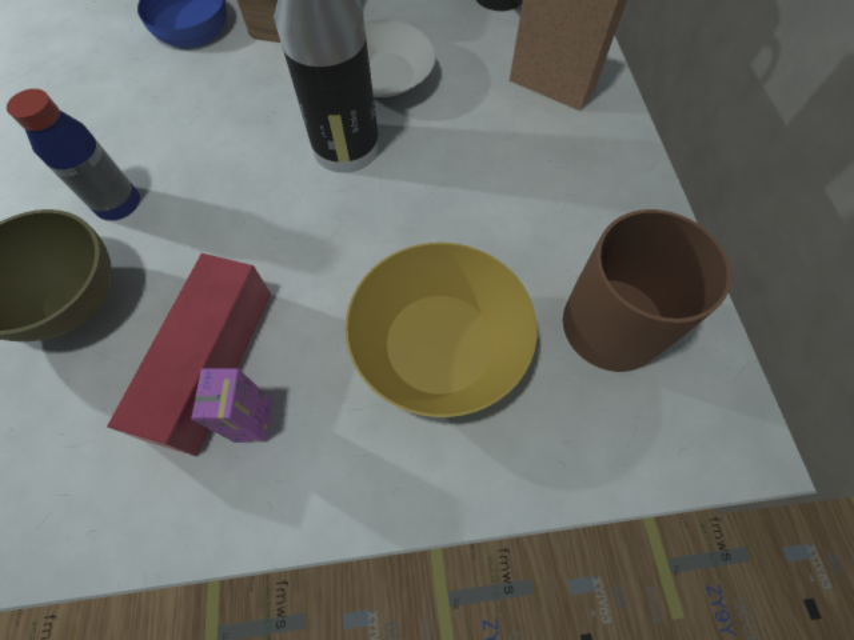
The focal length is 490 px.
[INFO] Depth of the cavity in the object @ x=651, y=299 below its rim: 4 in
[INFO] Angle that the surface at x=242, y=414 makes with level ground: 90 degrees
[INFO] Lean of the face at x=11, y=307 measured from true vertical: 43 degrees
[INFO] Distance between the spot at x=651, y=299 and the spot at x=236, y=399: 13 in
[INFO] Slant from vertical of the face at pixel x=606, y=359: 2 degrees
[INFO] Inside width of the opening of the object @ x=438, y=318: 6 in
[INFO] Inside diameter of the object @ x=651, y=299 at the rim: 3 in
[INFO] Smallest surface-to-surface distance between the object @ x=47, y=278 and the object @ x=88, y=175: 1 in
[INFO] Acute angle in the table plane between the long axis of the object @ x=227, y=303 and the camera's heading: 16 degrees
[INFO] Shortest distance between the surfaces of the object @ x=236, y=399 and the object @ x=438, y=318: 3 in
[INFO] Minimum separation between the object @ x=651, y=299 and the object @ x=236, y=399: 10 in
